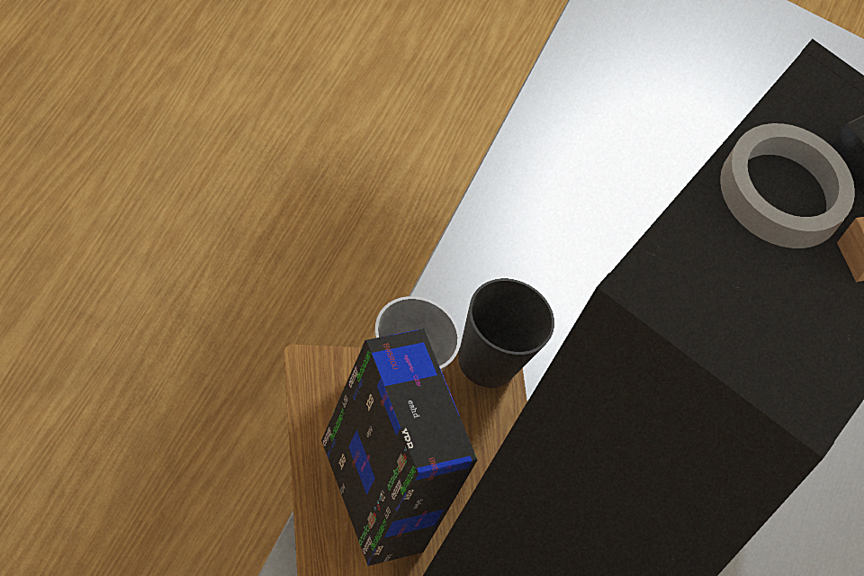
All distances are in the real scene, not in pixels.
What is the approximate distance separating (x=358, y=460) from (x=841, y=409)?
1.945ft

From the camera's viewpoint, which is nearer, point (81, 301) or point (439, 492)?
point (439, 492)

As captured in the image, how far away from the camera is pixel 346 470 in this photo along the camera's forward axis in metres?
1.924

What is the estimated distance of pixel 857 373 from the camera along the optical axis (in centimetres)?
145.2

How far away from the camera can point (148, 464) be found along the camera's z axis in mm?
2706

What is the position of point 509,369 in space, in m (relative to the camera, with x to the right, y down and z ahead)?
(0.081, 0.084, 2.017)

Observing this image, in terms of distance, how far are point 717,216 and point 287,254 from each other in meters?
1.517

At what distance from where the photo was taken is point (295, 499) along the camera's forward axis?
1935 mm

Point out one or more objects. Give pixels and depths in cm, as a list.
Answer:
- box (397,446): 178.5 cm

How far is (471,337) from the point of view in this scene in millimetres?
2000

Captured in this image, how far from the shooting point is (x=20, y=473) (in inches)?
104.33

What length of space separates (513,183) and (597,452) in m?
0.703

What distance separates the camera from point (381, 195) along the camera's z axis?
3.055 metres

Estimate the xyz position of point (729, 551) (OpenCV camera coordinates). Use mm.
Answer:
(235, 208, 1541)

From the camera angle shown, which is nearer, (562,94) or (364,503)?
(364,503)

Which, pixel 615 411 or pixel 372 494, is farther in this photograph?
pixel 372 494

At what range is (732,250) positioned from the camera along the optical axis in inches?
58.47

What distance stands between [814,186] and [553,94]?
2.610 ft
